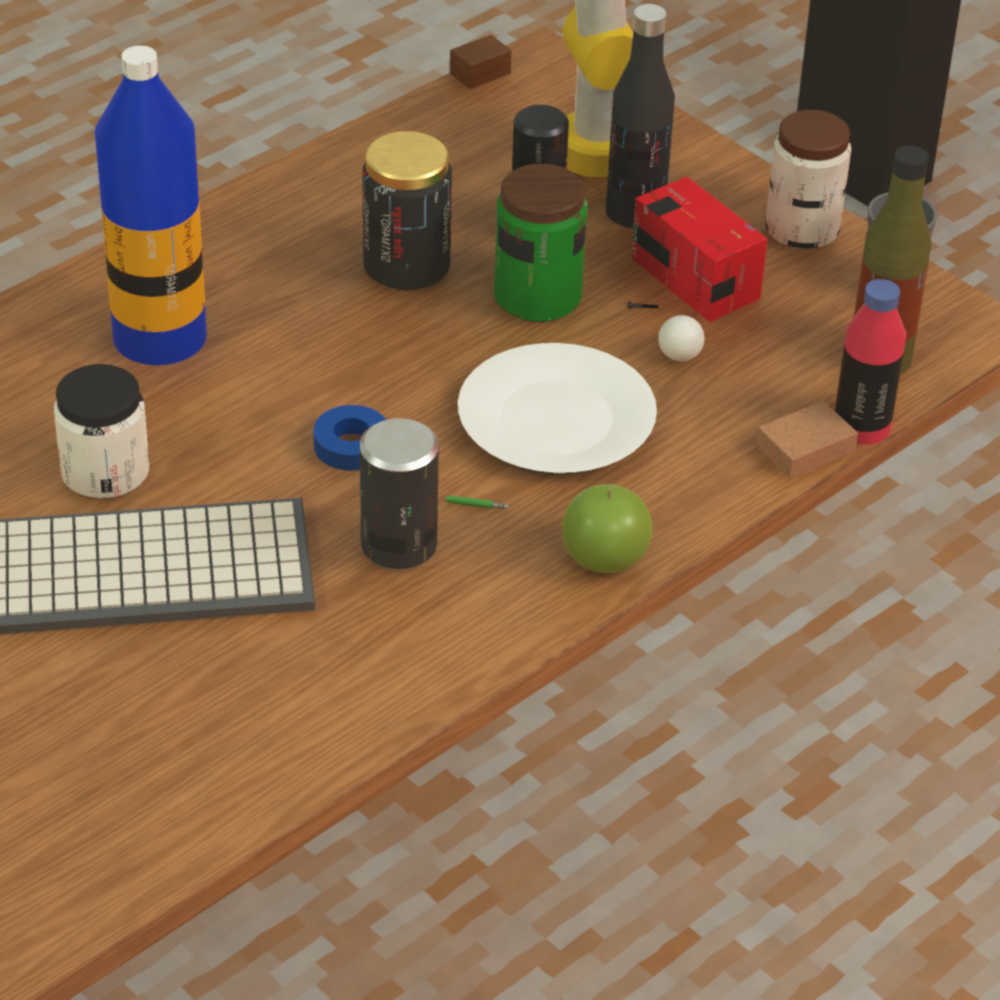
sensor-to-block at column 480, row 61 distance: 2.9 metres
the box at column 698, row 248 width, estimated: 0.1 metres
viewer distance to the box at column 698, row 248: 2.6 metres
